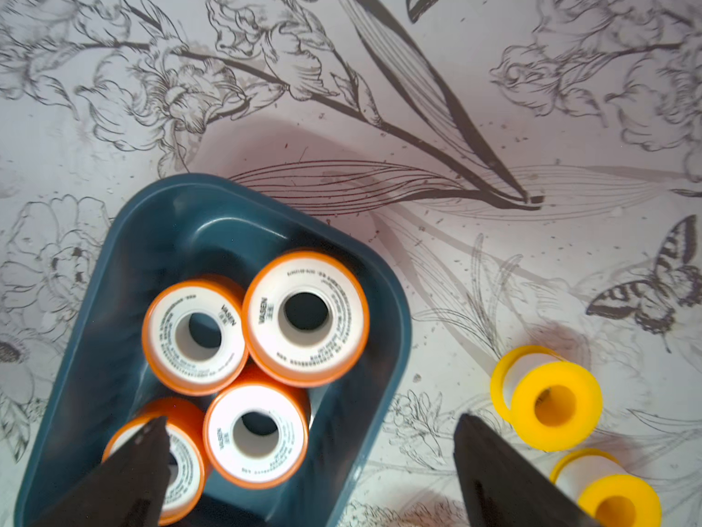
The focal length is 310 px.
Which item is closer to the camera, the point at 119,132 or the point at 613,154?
the point at 119,132

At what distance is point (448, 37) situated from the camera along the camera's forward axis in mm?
215

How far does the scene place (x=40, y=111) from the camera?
0.191m

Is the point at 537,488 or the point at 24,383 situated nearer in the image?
the point at 537,488

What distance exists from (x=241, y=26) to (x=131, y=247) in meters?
0.156

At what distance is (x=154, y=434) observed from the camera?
82mm

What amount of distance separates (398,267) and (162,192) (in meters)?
0.155

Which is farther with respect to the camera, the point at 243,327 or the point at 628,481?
the point at 628,481

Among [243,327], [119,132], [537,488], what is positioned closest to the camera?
[537,488]

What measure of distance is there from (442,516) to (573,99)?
0.292 metres

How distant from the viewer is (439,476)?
0.245 meters

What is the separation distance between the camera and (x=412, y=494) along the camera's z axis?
0.244 m

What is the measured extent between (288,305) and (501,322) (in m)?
0.152

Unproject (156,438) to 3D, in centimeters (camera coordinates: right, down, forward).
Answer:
(-5.6, 4.6, 8.3)

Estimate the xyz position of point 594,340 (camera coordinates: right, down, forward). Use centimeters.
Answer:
(17.0, 5.1, 24.6)

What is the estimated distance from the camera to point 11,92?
0.615 ft

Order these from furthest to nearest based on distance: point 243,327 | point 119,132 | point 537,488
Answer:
point 119,132 > point 243,327 > point 537,488

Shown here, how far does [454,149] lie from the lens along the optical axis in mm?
222

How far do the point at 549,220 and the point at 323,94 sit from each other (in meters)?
0.176

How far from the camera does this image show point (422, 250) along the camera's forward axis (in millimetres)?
227

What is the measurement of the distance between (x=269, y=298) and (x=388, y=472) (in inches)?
6.46

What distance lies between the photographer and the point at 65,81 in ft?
0.626

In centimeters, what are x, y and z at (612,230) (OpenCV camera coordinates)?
(17.7, -2.1, 23.9)
